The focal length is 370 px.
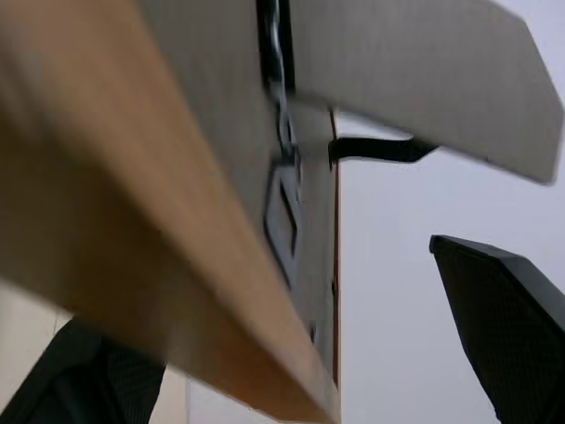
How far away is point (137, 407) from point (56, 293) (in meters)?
0.031

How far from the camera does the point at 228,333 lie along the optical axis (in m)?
0.061

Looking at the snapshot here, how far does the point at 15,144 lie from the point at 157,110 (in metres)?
0.016

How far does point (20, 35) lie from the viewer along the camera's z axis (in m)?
0.030

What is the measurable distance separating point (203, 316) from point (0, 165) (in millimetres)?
34

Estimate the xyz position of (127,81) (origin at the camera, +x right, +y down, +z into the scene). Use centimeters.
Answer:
(-1.7, -1.4, 3.9)

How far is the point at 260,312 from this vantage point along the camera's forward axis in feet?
0.209

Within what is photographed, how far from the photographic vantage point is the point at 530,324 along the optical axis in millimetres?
62

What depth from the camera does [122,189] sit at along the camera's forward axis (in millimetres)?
36

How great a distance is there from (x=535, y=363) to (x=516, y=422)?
0.49 inches

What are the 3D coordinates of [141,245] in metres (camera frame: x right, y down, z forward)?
(-0.016, 0.004, 0.042)

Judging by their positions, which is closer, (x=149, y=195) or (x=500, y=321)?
(x=149, y=195)

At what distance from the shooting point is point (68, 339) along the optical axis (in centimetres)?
6.2

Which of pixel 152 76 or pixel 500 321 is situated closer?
pixel 152 76

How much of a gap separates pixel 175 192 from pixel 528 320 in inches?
2.43

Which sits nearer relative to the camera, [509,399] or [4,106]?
[4,106]

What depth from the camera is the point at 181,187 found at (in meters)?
0.046

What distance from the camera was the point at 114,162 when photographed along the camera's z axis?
0.115ft

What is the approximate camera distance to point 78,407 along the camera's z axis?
0.059 meters

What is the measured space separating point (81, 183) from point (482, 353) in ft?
0.267

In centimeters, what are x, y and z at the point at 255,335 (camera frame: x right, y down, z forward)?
(-0.5, 2.1, 6.2)
